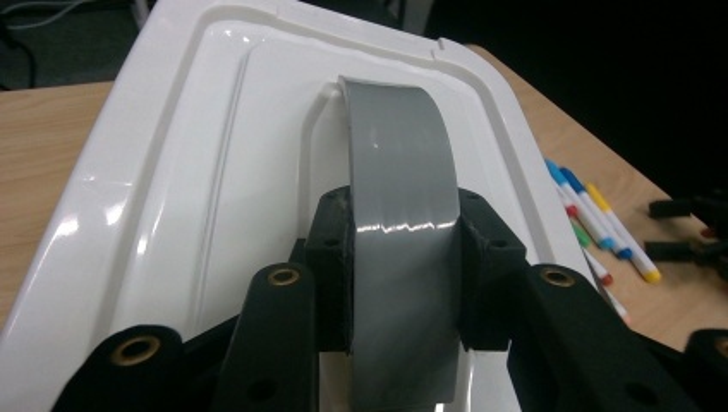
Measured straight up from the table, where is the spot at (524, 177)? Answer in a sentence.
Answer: Its height is 185 mm.
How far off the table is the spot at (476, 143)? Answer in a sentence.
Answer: It's 183 mm up.
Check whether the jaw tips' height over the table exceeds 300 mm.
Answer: No.
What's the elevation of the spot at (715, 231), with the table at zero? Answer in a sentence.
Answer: Its height is 29 mm.
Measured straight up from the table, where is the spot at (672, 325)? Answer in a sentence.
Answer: Its height is 0 mm.
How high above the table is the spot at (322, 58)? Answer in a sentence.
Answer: It's 195 mm up.
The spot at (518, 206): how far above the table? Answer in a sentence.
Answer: It's 177 mm up.
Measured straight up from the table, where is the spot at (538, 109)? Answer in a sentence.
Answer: It's 0 mm up.
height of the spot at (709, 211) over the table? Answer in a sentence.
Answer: Its height is 41 mm.
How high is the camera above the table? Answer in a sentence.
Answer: It's 291 mm up.
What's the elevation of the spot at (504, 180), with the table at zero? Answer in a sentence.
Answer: Its height is 179 mm.
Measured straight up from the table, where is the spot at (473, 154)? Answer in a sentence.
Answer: It's 182 mm up.
